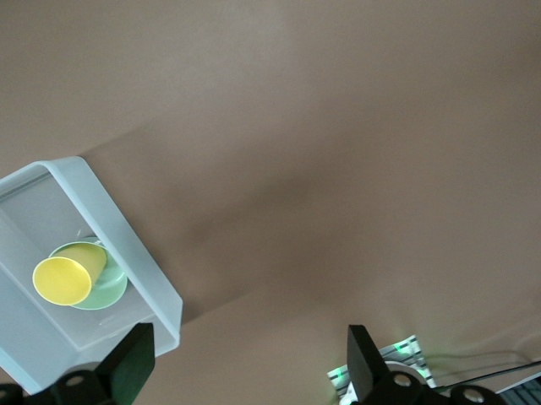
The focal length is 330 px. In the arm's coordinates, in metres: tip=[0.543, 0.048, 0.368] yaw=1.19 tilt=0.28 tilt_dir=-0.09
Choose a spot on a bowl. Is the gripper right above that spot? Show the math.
Bowl: at (107, 291)
Spot straight below the gripper: (246, 162)
Gap right in the image ≈ -0.227 m
Gap up in the image ≈ -0.184 m
Image right, in the arm's axes = (cos(yaw), sin(yaw)) = (cos(1.19), sin(1.19)) = (0.372, 0.928)
Image up, in the arm's axes = (-sin(yaw), cos(yaw)) = (-0.928, 0.372)
Move = gap right * image right + gap up * image up = -0.227 * (0.372, 0.928) + (-0.184) * (-0.928, 0.372) = (0.086, -0.279) m
Goal = tip + move = (0.543, 0.048) + (0.086, -0.279) = (0.629, -0.231) m
Distance to move = sqrt(0.086^2 + (-0.279)^2) = 0.292 m
Lined up (within 0.02 m)? 0.292 >= 0.02, so no
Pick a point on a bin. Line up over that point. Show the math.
Bin: at (113, 232)
Spot straight below the gripper: (246, 162)
Gap right in the image ≈ -0.184 m
Gap up in the image ≈ -0.068 m
Image right, in the arm's axes = (cos(yaw), sin(yaw)) = (cos(1.19), sin(1.19)) = (0.372, 0.928)
Image up, in the arm's axes = (-sin(yaw), cos(yaw)) = (-0.928, 0.372)
Move = gap right * image right + gap up * image up = -0.184 * (0.372, 0.928) + (-0.068) * (-0.928, 0.372) = (-0.005, -0.196) m
Goal = tip + move = (0.543, 0.048) + (-0.005, -0.196) = (0.538, -0.148) m
Distance to move = sqrt((-0.005)^2 + (-0.196)^2) = 0.196 m
Already lined up (within 0.02 m)? 0.196 >= 0.02, so no
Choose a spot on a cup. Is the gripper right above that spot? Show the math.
Cup: at (63, 279)
Spot straight below the gripper: (246, 162)
Gap right in the image ≈ -0.245 m
Gap up in the image ≈ -0.117 m
Image right, in the arm's axes = (cos(yaw), sin(yaw)) = (cos(1.19), sin(1.19)) = (0.372, 0.928)
Image up, in the arm's axes = (-sin(yaw), cos(yaw)) = (-0.928, 0.372)
Move = gap right * image right + gap up * image up = -0.245 * (0.372, 0.928) + (-0.117) * (-0.928, 0.372) = (0.017, -0.271) m
Goal = tip + move = (0.543, 0.048) + (0.017, -0.271) = (0.560, -0.223) m
Distance to move = sqrt(0.017^2 + (-0.271)^2) = 0.272 m
Lined up (within 0.02 m)? 0.272 >= 0.02, so no
